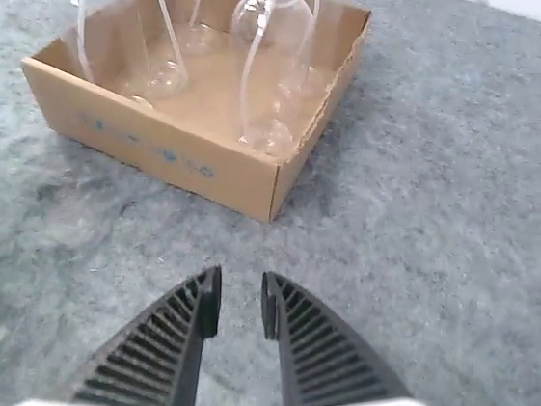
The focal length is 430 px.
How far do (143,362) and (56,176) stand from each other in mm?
222

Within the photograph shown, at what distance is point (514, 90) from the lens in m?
0.357

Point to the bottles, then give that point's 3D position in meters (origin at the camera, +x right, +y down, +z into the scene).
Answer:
(268, 107), at (-0.001, -0.074, 0.335)

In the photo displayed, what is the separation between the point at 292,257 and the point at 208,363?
72 mm

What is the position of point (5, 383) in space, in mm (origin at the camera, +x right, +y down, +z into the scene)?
(-123, 84, 203)

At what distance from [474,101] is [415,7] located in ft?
0.458

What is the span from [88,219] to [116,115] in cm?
6.4

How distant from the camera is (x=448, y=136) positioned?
314mm

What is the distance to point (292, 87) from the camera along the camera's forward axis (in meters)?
0.339

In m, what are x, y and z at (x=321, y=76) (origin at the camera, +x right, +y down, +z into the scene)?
(0.042, -0.104, 0.357)

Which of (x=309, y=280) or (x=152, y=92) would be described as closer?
(x=309, y=280)

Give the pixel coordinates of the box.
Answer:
(148, 140)

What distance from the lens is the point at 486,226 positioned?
268 mm

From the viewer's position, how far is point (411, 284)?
243mm

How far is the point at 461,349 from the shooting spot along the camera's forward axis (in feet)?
0.728

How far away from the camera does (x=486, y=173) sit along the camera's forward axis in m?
0.295

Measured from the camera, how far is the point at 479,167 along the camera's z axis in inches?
11.71

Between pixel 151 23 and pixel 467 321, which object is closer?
pixel 467 321

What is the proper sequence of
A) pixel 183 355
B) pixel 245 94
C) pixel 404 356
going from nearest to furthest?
pixel 183 355 → pixel 404 356 → pixel 245 94
